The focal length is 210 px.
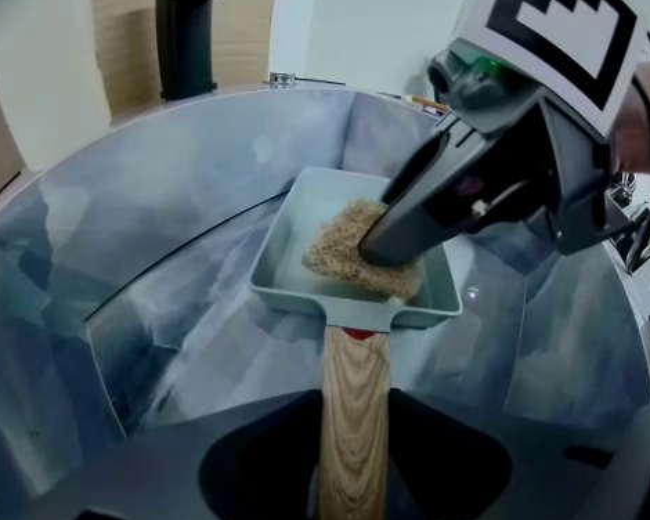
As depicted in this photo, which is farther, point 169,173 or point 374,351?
point 169,173

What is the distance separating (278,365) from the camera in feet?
0.45

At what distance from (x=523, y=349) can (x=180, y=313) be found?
12.75 inches

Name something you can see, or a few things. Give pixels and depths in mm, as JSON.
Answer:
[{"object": "pan", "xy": [298, 223], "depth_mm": 247}]

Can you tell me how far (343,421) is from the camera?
7.8 cm

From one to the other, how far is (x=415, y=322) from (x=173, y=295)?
21.6 cm

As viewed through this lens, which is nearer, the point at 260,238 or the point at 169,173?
the point at 169,173

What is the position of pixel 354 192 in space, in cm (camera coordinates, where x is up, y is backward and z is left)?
(9.1, -27.6, -3.9)

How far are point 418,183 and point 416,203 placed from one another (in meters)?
0.01

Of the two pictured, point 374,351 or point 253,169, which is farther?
point 253,169

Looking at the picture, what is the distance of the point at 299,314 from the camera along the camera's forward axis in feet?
0.55

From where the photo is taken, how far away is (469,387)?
0.408 ft

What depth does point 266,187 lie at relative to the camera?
0.854ft

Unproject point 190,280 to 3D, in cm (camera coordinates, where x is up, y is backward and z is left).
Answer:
(-1.6, -18.7, 13.1)

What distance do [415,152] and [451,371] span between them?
173 mm

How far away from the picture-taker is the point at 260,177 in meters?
0.24

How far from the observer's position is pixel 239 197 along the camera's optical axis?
0.24 m

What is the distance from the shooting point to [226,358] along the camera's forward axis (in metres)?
0.14
